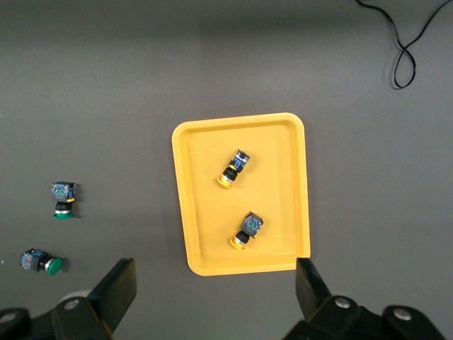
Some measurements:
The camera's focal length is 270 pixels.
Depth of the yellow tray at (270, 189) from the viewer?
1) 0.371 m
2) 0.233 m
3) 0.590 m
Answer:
3
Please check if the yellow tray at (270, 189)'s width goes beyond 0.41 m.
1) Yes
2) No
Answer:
2
